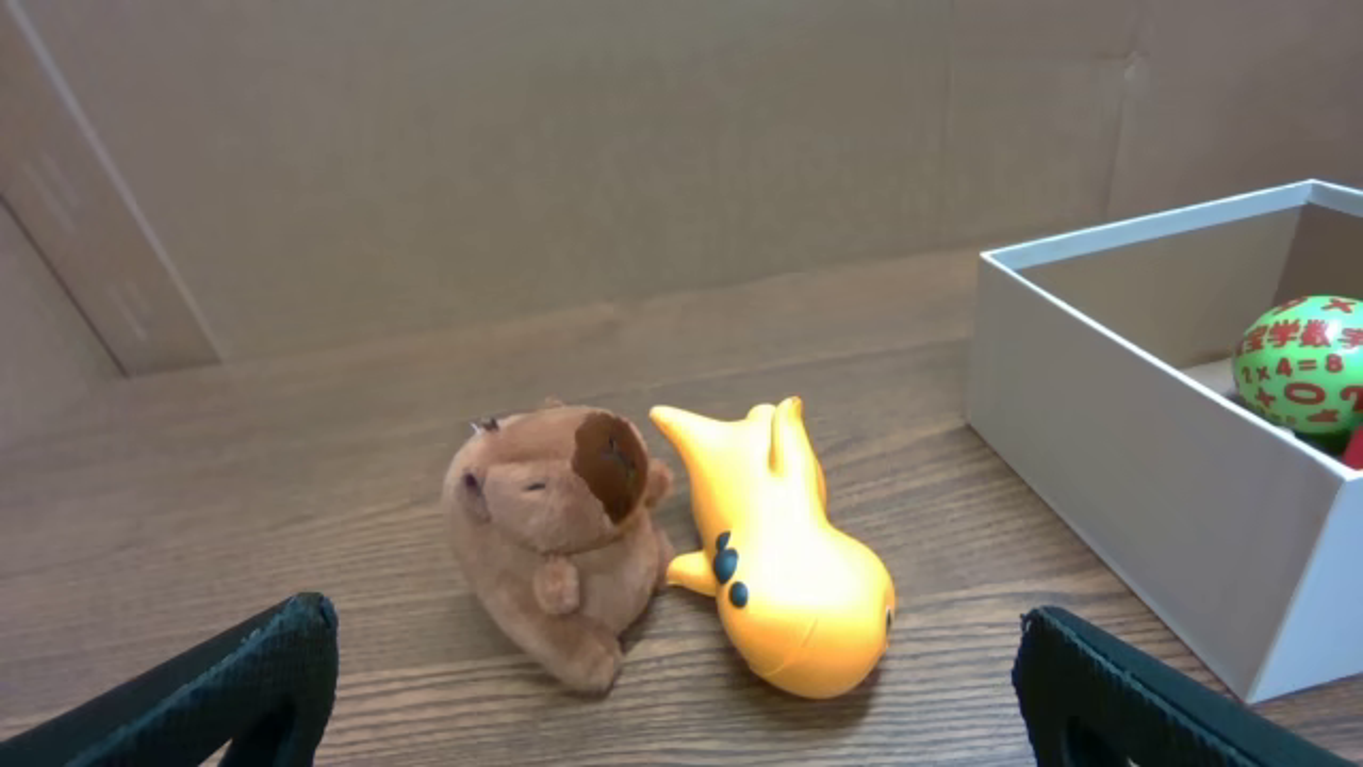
Prompt: If the yellow toy should be pushed toward the brown plush animal, do the fingers go on its right or left side in the camera image?
Response: Right

Prompt: If an object sitting exactly at the photo's centre swapped places with the green numbered ball, which way would that object move, right or left?
Response: Right

Prompt: If a hand at the photo's centre reaches for the green numbered ball, does it go left or right?
Response: Right

Prompt: Which side of the yellow toy, left or right in the camera view, faces away from the brown plush animal?
Response: Right

